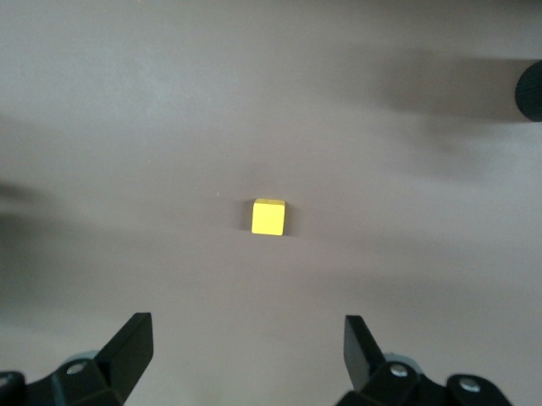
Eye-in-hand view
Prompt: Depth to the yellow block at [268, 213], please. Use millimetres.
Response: 514 millimetres

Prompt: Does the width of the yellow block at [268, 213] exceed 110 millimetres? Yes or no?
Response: No

